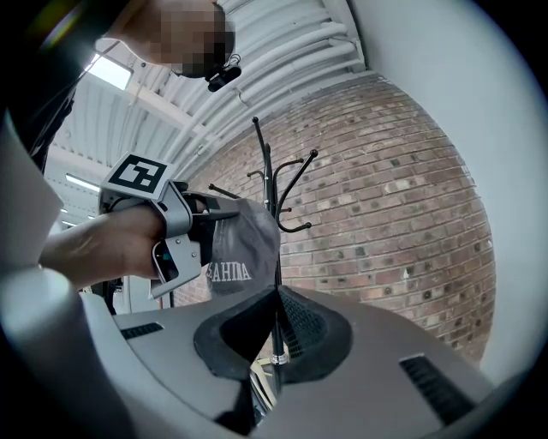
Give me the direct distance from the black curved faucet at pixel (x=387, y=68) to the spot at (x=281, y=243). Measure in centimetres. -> not in frame
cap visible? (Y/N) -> Y
